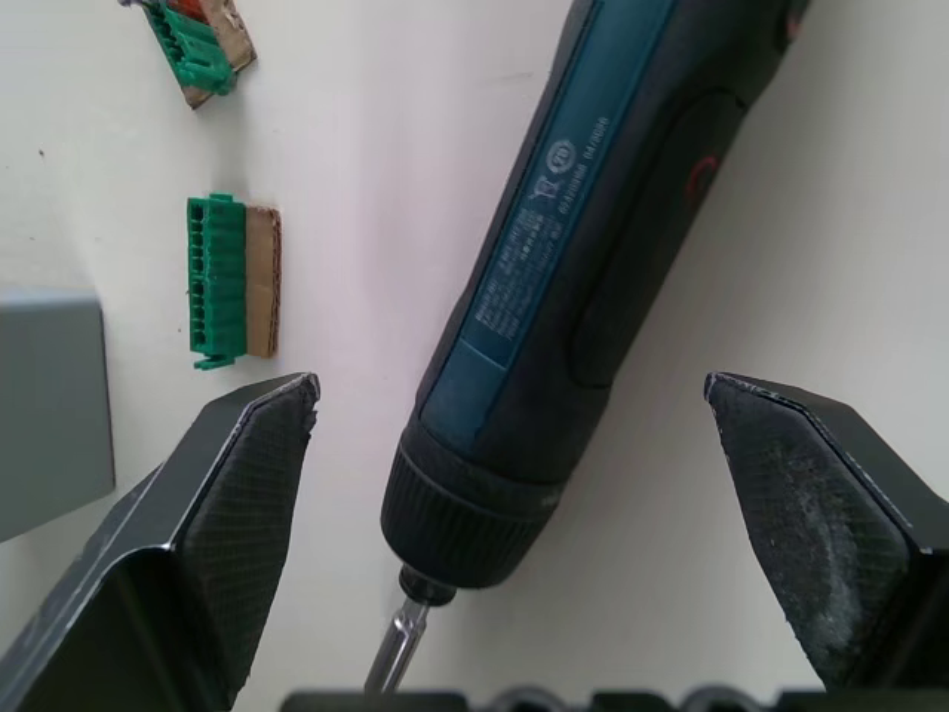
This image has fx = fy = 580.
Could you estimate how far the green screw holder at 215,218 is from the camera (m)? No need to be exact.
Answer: approximately 0.16 m
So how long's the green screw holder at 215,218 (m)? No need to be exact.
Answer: approximately 0.05 m
